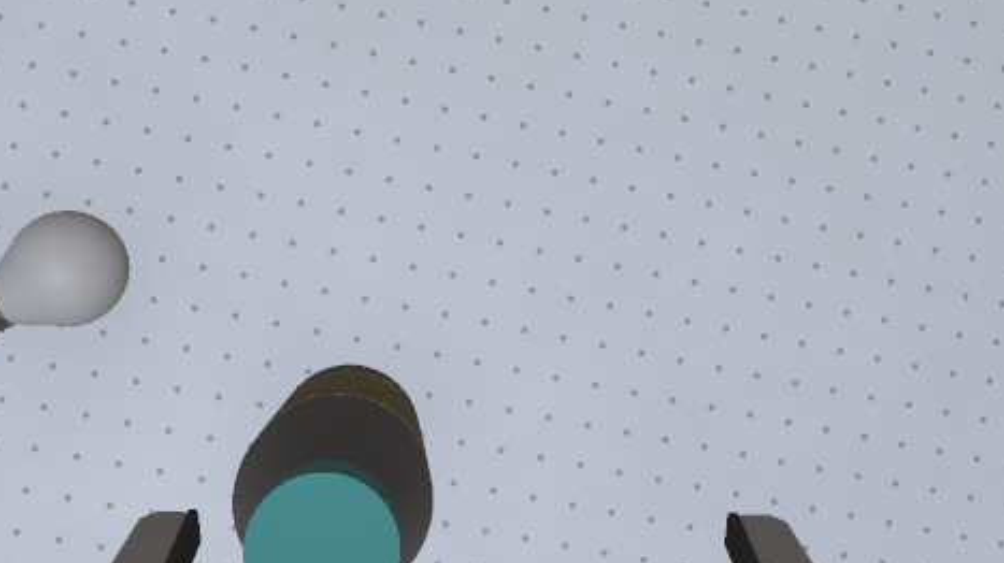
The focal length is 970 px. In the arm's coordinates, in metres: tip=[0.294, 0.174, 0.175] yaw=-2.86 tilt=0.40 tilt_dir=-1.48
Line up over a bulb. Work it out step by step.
Bulb: pixel (44, 280)
Spot straight below the gripper: (414, 369)
Gap right in the image ~ -0.109 m
Gap up in the image ~ 0.029 m
Image right, in the arm's axes = (cos(yaw), sin(yaw)) = (cos(-2.86), sin(-2.86)) = (-0.961, -0.278)
Image up, in the arm's axes = (-sin(yaw), cos(yaw)) = (0.278, -0.961)
Move = gap right * image right + gap up * image up = -0.109 * (-0.961, -0.278) + 0.029 * (0.278, -0.961) = (0.113, 0.002) m
New position = tip + move = (0.294, 0.174) + (0.113, 0.002) = (0.407, 0.176) m
Distance to move = sqrt(0.113**2 + 0.002**2) = 0.113 m
Lined up before the move (within 0.02 m)? 0.113 >= 0.02, so no
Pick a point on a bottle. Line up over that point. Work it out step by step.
Bottle: pixel (330, 503)
Spot straight below the gripper: (414, 369)
Gap right in the image ~ -0.020 m
Gap up in the image ~ -0.013 m
Image right, in the arm's axes = (cos(yaw), sin(yaw)) = (cos(-2.86), sin(-2.86)) = (-0.961, -0.278)
Image up, in the arm's axes = (-sin(yaw), cos(yaw)) = (0.278, -0.961)
Move = gap right * image right + gap up * image up = -0.020 * (-0.961, -0.278) + (-0.013) * (0.278, -0.961) = (0.016, 0.018) m
New position = tip + move = (0.294, 0.174) + (0.016, 0.018) = (0.310, 0.192) m
Distance to move = sqrt(0.016**2 + 0.018**2) = 0.024 m
Lined up before the move (within 0.02 m)? 0.024 >= 0.02, so no
